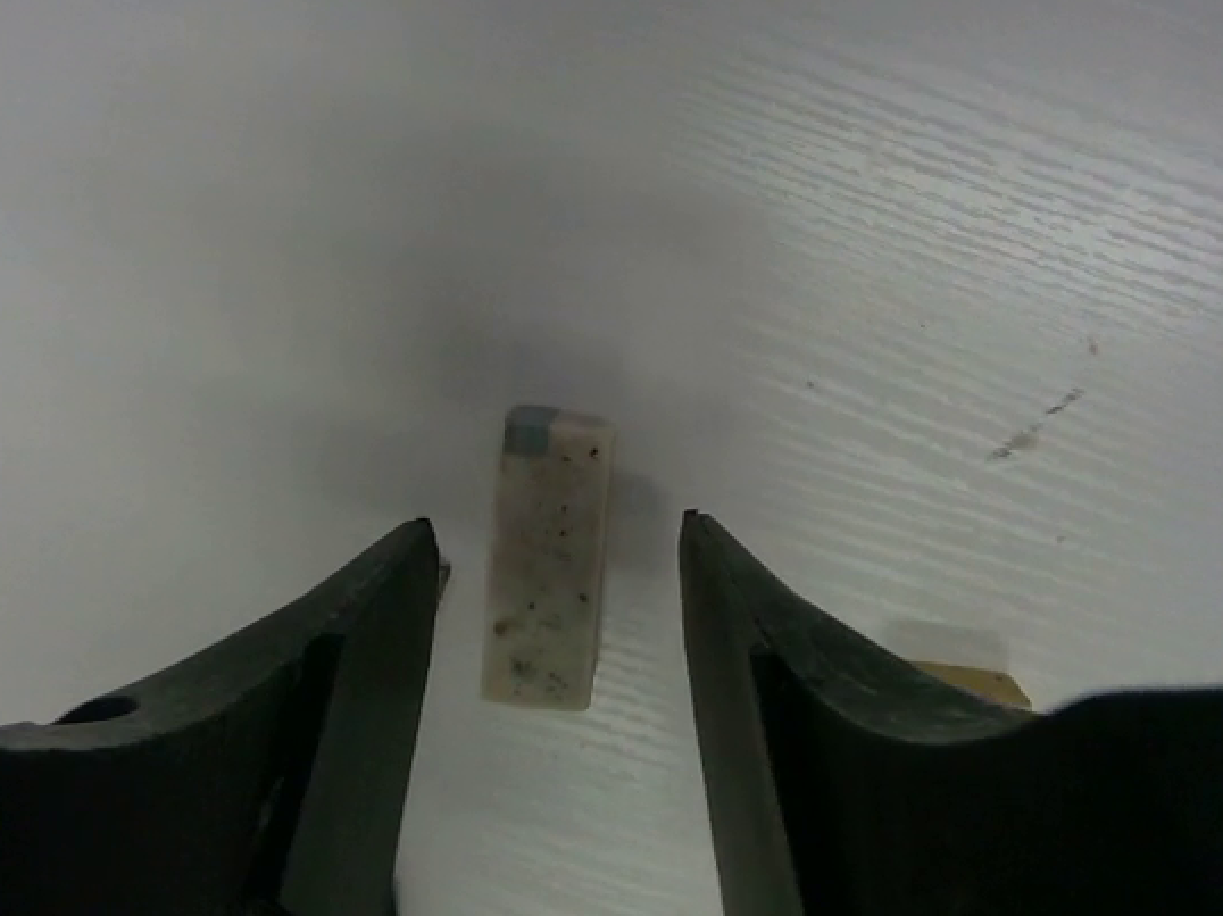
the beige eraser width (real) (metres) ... 0.020
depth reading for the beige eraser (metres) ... 0.155
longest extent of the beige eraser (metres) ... 0.054
